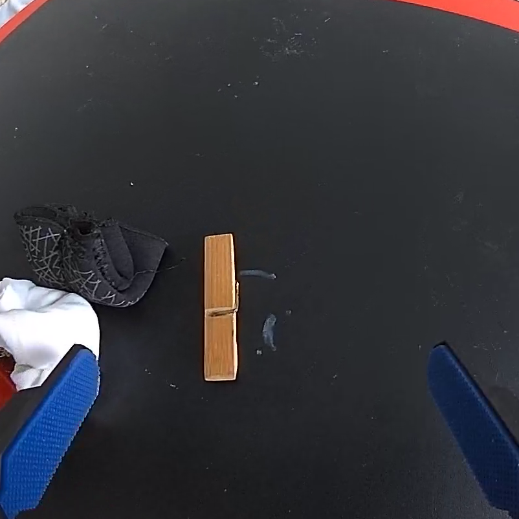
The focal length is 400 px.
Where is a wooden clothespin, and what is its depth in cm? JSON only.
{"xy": [219, 247], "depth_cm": 16.4}
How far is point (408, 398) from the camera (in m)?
0.134
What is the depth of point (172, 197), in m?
0.193
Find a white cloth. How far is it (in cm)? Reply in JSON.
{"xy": [35, 323], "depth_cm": 11.9}
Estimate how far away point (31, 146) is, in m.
0.231
